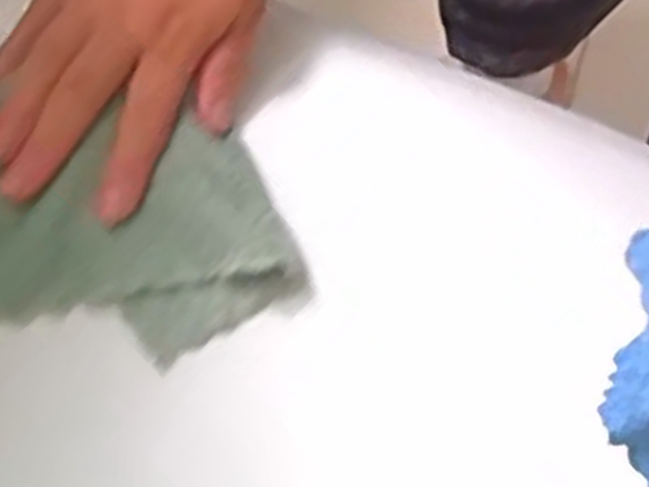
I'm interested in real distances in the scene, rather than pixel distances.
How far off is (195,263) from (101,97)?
0.258 ft

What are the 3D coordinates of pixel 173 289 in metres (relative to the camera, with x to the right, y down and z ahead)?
(-0.061, 0.018, 0.423)

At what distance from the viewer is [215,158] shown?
439 mm

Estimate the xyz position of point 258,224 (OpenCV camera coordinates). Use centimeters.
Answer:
(-2.7, -0.8, 42.4)

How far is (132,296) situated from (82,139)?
0.068 metres

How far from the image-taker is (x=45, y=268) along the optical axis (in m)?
0.417

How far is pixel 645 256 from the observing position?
1.267 ft

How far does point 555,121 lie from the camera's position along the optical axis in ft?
1.600

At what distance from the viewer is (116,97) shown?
43.0 cm

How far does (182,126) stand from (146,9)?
50 mm

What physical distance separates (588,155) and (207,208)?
0.592 ft

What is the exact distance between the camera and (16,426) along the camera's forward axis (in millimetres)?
411

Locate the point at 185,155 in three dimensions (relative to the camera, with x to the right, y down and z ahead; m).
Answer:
(-0.058, -0.037, 0.434)

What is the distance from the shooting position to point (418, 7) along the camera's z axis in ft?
3.708

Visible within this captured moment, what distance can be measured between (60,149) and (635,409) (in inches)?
9.38

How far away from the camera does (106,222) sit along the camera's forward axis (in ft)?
1.390

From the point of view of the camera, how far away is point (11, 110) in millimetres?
421
